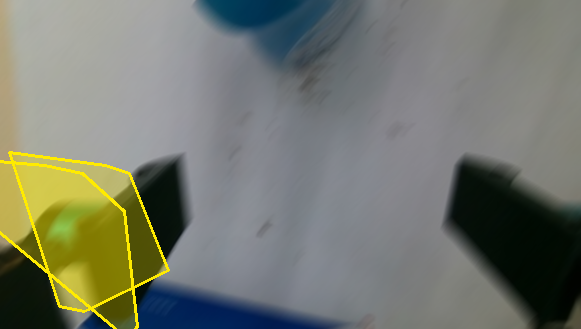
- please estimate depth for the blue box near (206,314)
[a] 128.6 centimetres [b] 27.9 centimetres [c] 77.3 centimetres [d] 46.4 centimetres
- [b]
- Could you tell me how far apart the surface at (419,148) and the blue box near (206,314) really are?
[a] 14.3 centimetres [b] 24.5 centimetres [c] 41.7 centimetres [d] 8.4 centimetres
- [b]
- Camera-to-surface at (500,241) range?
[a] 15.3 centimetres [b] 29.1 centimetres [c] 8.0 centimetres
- [c]
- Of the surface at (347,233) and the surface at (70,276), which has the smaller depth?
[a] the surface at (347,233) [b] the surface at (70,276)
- [a]
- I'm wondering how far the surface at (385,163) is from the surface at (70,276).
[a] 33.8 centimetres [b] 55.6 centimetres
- [a]
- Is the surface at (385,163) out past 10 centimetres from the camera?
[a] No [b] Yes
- [b]
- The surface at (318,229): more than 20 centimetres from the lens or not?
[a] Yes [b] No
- [a]
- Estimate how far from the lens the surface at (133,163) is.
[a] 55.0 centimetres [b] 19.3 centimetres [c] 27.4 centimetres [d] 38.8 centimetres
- [c]
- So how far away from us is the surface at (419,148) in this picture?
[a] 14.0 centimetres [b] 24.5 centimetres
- [b]
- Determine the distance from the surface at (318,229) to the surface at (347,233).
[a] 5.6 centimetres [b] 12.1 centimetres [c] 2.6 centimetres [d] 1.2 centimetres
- [c]
